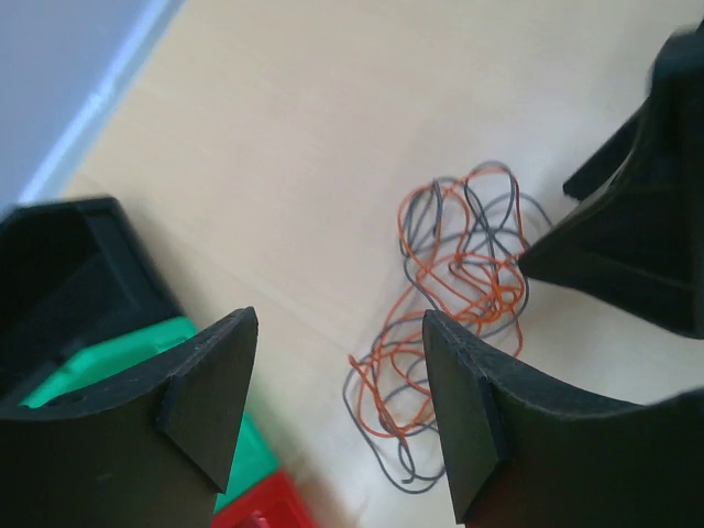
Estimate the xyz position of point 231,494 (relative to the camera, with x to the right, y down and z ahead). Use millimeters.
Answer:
(-70, 127, 242)

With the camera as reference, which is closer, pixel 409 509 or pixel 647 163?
pixel 647 163

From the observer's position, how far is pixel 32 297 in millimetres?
351

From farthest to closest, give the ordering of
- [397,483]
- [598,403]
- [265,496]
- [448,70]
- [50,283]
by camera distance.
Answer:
[50,283] > [448,70] > [397,483] > [265,496] > [598,403]

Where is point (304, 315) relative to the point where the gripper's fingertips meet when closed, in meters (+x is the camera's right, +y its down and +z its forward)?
(-0.031, 0.016, 0.158)

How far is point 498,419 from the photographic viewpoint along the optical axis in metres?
0.075

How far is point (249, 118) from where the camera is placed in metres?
0.349

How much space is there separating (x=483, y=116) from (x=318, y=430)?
24.7 centimetres

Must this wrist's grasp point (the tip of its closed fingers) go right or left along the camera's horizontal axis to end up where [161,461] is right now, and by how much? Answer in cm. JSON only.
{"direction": "left", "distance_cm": 3.0}

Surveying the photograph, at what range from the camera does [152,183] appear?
36.0cm

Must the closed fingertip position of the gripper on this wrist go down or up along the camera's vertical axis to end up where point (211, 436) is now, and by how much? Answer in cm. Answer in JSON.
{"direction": "down", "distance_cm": 2.5}

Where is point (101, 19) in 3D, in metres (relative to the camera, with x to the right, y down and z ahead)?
(-0.222, -0.219, 0.373)

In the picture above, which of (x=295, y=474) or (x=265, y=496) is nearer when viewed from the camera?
(x=265, y=496)

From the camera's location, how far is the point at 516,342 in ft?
0.892

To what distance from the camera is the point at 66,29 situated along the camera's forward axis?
0.355 m

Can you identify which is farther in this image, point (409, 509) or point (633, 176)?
point (409, 509)

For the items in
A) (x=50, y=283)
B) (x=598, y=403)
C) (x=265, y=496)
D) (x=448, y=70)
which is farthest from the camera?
(x=50, y=283)

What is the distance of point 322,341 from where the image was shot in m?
0.301

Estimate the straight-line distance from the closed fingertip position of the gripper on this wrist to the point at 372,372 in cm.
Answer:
15.0

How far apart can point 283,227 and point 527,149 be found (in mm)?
182

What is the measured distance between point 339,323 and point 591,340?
16.1 centimetres

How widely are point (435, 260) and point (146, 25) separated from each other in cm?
34.8

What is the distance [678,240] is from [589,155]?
159 millimetres

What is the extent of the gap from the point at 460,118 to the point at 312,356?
0.199 m

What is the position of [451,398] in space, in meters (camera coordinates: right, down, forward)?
(0.025, 0.033, 0.110)

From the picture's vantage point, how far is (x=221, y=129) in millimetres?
353

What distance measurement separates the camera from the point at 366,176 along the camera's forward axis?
31.6 centimetres
